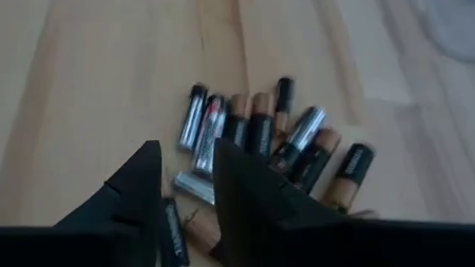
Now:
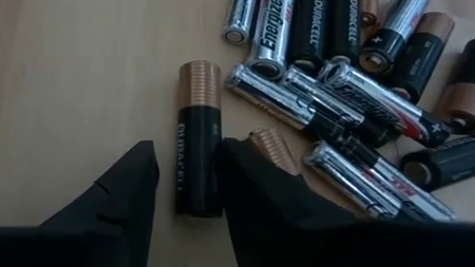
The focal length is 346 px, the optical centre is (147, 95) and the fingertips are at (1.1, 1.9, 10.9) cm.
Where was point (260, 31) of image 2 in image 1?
[199, 145]
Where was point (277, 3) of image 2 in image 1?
[211, 126]
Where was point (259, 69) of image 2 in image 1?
[196, 173]
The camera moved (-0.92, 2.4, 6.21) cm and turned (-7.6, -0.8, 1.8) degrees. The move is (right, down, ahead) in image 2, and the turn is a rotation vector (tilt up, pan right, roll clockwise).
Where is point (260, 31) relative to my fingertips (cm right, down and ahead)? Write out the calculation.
In image 1: (199, 145)
Lens distortion: small
Corrected for the turn = (199, 145) rotated by (7.6, 0.8, -1.8) degrees = (204, 97)
Shift in y = 97 - 31 = 66 px
Pixels from centre = 97 - 95 = 2 px
Depth = (focal length * move down - pixels from centre * move ahead) / shift = (346 * 2.4 - 2 * 6.21) / 66 = (830.4 - 12.42) / 66 = 817.98 / 66 = 12.4 cm
Right of the camera = (x - centre x) * depth / focal length = (260 - 147) * 12.4 / 346 = 4.0 cm
Down from the camera = (y - centre y) * depth / focal length = (31 - 95) * 12.4 / 346 = -2.3 cm
From the fingertips = (right, down, depth) - fingertips = (4.0, -2.3, 12.4) - (1.1, 1.9, 10.9) = (2.9, -4.2, 1.5) cm
Between the fingers? no
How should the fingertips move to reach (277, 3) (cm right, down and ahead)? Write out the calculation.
In image 1: (211, 126)
Lens distortion: small
Corrected for the turn = (211, 126) rotated by (7.6, 0.8, -1.8) degrees = (216, 78)
Shift in y = 78 - 3 = 75 px
Pixels from centre = 78 - 95 = -17 px
Depth = (focal length * move down - pixels from centre * move ahead) / shift = (346 * 2.4 - (-17) * 6.21) / 75 = (830.4 - (-105.57)) / 75 = 935.97 / 75 = 12.5 cm
Right of the camera = (x - centre x) * depth / focal length = (277 - 147) * 12.5 / 346 = 4.7 cm
Down from the camera = (y - centre y) * depth / focal length = (3 - 95) * 12.5 / 346 = -3.3 cm
From the fingertips = (right, down, depth) - fingertips = (4.7, -3.3, 12.5) - (1.1, 1.9, 10.9) = (3.6, -5.2, 1.6) cm
Between the fingers? no
